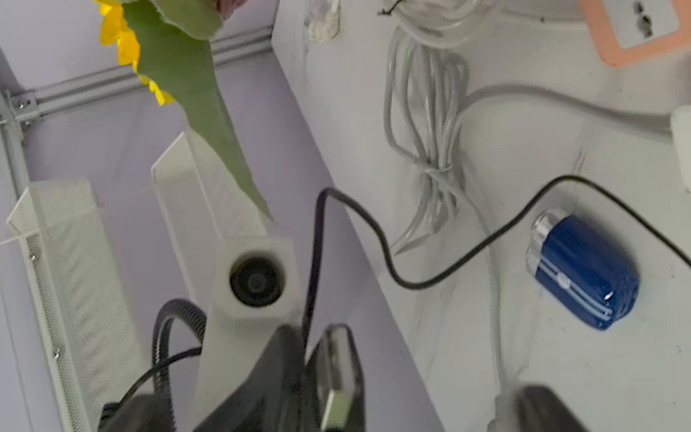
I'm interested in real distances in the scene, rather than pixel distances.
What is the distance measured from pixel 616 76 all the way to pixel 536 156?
0.099 meters

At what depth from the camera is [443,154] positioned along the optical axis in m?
0.485

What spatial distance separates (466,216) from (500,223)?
46mm

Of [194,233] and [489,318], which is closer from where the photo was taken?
[489,318]

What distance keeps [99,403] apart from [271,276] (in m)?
0.528

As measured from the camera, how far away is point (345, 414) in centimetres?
12.8

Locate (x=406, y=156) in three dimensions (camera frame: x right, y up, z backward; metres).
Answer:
(0.055, 0.054, -0.514)

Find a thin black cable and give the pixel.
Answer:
(459, 264)

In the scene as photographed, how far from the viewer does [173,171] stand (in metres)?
0.740

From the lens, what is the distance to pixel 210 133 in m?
0.203

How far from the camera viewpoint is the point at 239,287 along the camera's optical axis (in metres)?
0.251

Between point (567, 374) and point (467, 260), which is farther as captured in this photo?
point (467, 260)

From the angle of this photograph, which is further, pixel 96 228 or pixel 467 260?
pixel 96 228

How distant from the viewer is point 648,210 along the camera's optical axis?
345mm

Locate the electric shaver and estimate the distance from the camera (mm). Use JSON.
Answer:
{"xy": [581, 270], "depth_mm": 377}

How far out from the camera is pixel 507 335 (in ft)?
1.788

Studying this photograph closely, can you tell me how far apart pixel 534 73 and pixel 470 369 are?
13.65 inches

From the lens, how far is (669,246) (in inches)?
13.45

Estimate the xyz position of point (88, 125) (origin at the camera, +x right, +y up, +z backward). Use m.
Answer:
(-0.379, 0.127, -0.808)
